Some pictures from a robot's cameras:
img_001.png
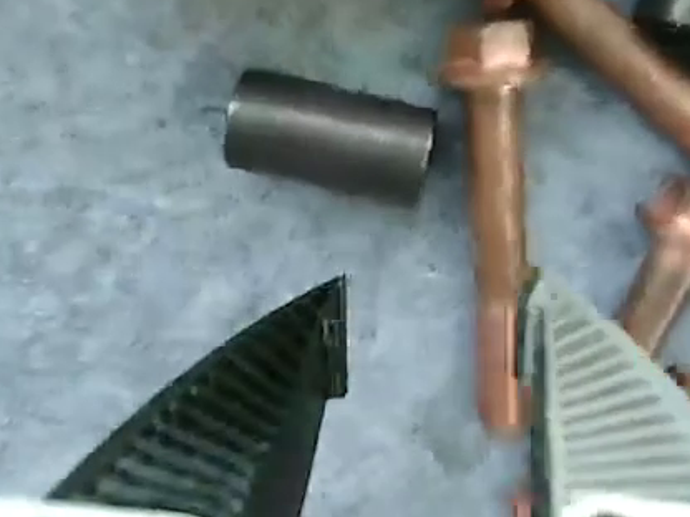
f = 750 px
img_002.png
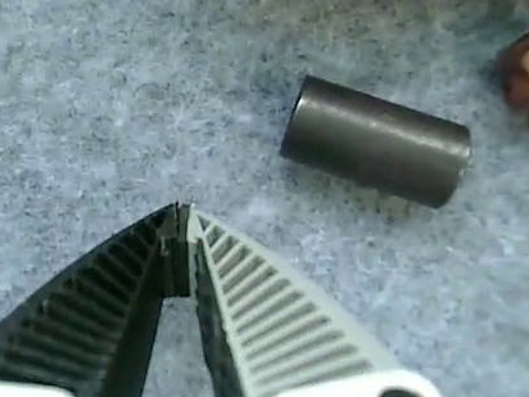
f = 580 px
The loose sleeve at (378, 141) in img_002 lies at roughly 104 millimetres from the camera.
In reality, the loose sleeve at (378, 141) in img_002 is 16 millimetres wide.
